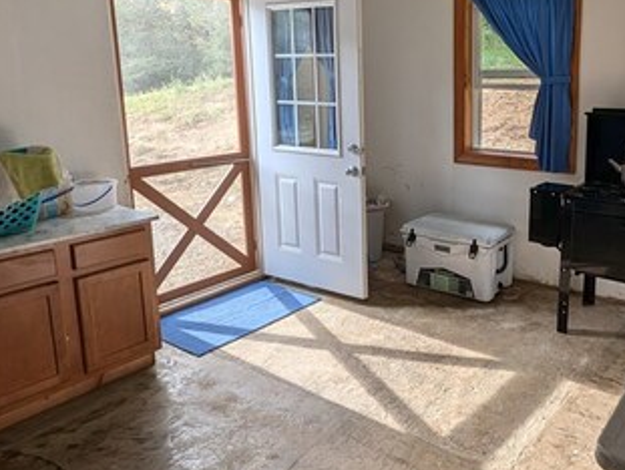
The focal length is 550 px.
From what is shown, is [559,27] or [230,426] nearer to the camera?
[230,426]

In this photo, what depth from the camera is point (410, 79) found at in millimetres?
3893

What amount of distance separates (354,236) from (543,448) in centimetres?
171

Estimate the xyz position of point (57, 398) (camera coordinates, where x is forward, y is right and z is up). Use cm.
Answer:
(276, -103, -68)

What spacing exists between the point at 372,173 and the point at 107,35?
2.15 metres

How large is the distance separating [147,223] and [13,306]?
59 centimetres

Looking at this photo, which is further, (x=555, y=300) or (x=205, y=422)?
(x=555, y=300)

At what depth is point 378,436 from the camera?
229cm

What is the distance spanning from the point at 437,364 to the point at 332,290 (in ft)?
3.53

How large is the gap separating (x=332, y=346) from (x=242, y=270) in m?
1.24

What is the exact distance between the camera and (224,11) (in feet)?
12.0

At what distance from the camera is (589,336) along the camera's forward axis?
9.24 ft

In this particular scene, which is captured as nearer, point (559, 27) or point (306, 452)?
point (306, 452)

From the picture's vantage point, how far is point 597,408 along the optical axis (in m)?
2.24

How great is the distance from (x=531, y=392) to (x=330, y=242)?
1597 millimetres

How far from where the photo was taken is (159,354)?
3.18 meters

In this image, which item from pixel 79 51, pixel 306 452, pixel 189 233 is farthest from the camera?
pixel 189 233

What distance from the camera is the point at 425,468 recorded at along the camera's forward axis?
6.83 ft

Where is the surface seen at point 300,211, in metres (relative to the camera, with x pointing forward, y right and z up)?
(3.71, -0.04, 0.16)

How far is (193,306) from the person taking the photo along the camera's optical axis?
12.2 ft

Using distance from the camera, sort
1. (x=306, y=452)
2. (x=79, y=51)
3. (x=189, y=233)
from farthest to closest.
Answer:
(x=189, y=233)
(x=79, y=51)
(x=306, y=452)

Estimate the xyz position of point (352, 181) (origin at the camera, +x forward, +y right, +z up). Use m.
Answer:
(3.33, 0.27, 0.33)

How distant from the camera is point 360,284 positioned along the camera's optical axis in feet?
11.4
